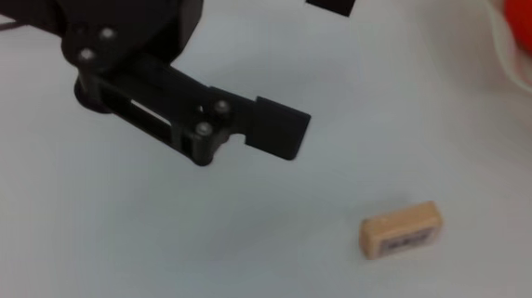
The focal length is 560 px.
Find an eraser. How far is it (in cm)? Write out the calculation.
Pixel: (411, 227)
Opposite edges: (360, 242), (441, 219)
Size in pixels = sqrt((441 - 360)^2 + (242 - 219)^2) = 84 px
True size ≈ 3.5 cm
Depth = focal length * true size / size in pixels = 560 * 3.5 / 84 = 23.3 cm
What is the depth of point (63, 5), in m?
0.15
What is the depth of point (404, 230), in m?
0.23
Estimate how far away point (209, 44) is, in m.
0.32
